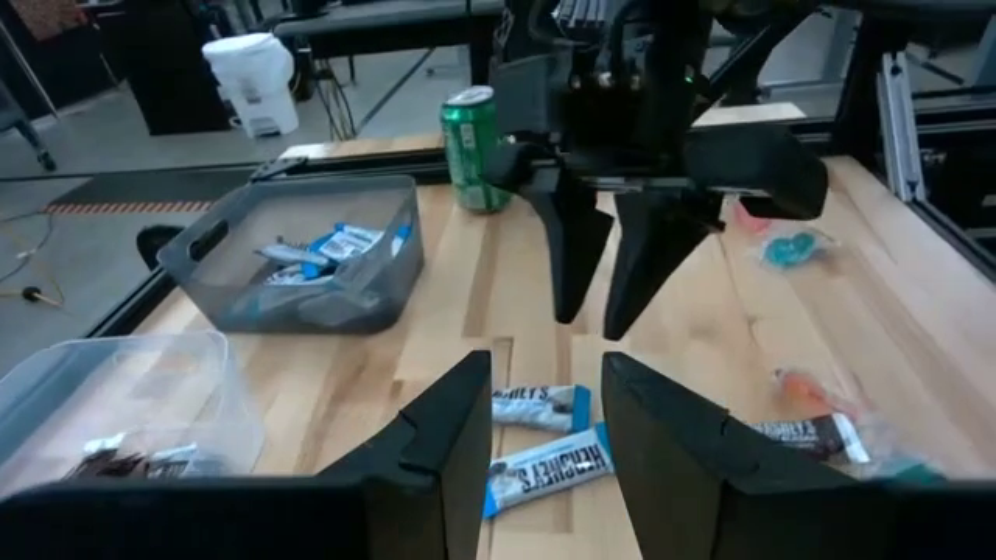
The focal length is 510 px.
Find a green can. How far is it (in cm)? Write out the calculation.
Pixel: (469, 108)
Edges: (464, 91), (484, 212)
Span in the image = sqrt((484 - 464)^2 + (212 - 91)^2) = 123 px
Physical span ≈ 12.4 cm
Distance = focal length * physical span / span in the image = 510 * 12.4 / 123 = 51.4 cm
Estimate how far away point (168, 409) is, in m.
0.379
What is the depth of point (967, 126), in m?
0.543
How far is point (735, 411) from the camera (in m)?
0.316
